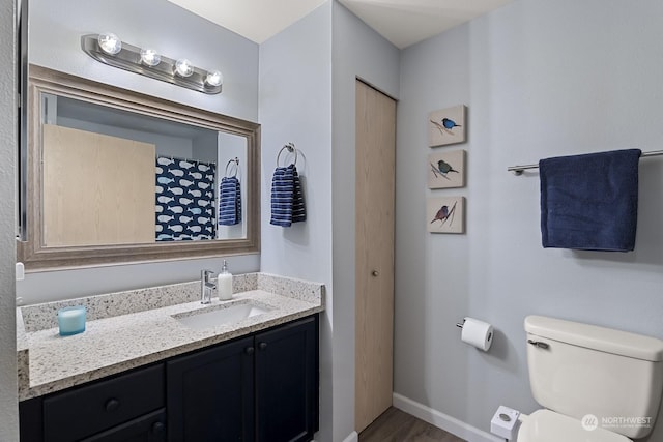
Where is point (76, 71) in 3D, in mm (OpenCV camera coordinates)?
(-1131, -661, 1440)

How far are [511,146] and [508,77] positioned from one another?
0.38 m

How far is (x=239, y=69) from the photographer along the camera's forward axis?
203 cm

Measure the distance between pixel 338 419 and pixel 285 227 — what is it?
109 cm

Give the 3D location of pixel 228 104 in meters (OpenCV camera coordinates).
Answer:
(-0.63, -0.71, 1.98)

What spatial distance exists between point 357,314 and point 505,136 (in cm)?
129

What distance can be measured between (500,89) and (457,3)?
51 centimetres

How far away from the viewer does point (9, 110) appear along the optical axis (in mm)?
648

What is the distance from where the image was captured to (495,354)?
5.89 feet

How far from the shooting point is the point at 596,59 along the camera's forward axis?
4.94 ft

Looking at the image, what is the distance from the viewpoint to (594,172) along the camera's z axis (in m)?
1.42

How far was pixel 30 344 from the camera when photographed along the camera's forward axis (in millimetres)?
1202

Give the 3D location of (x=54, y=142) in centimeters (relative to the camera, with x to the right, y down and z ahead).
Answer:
(-120, -34, 141)

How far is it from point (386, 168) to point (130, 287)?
1.61 meters

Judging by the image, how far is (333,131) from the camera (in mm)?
1713

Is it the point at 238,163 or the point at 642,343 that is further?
the point at 238,163

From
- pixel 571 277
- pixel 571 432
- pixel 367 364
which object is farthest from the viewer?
pixel 367 364

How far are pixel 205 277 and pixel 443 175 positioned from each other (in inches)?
59.1

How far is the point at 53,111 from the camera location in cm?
141

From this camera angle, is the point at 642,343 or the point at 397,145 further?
the point at 397,145

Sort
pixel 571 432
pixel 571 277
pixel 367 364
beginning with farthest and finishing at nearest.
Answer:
1. pixel 367 364
2. pixel 571 277
3. pixel 571 432

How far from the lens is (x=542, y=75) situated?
165cm
